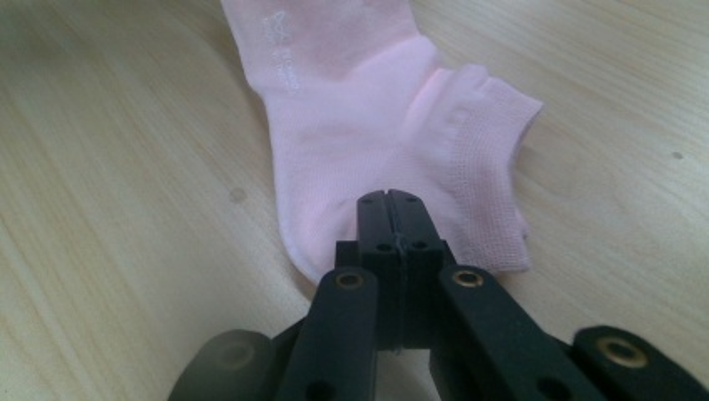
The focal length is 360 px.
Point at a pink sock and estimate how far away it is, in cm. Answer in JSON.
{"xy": [387, 121], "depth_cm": 12.4}
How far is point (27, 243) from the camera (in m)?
0.118
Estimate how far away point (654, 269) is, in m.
0.111
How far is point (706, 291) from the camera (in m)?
0.107
